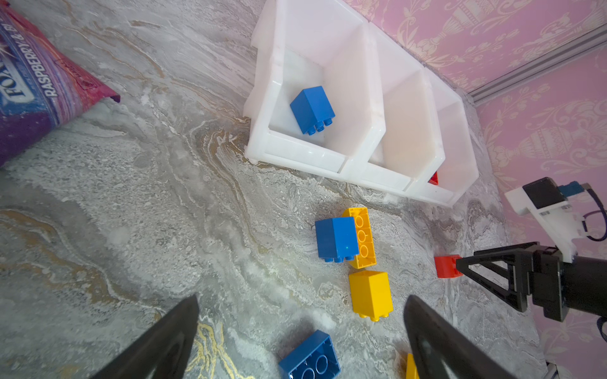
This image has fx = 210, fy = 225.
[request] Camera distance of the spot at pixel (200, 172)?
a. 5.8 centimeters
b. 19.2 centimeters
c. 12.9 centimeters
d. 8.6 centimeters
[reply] b
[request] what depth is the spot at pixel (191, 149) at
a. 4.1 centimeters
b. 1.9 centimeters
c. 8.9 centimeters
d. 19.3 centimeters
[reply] d
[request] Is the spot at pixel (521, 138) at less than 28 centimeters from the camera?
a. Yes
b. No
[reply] b
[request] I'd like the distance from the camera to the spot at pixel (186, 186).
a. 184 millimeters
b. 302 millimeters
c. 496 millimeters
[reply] a
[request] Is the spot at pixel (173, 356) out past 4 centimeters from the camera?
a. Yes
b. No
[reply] a
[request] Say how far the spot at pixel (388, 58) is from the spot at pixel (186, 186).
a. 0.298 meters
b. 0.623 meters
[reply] a
